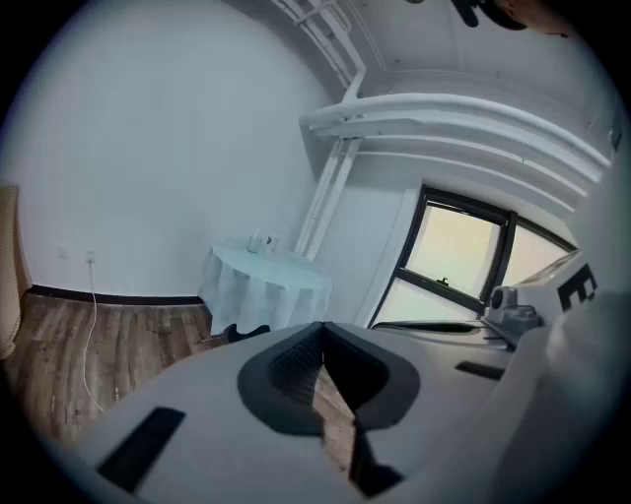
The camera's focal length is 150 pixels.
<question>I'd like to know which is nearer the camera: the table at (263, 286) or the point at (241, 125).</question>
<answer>I'd say the table at (263, 286).</answer>
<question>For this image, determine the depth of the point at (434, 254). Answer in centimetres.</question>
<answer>Around 118.8cm.</answer>
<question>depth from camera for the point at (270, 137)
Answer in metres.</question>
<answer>1.105m or so.</answer>
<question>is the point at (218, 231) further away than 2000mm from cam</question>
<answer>no</answer>
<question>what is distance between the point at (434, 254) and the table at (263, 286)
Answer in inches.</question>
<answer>I get 57.3in.</answer>
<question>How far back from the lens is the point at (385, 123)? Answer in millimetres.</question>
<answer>I'd say 890mm.</answer>
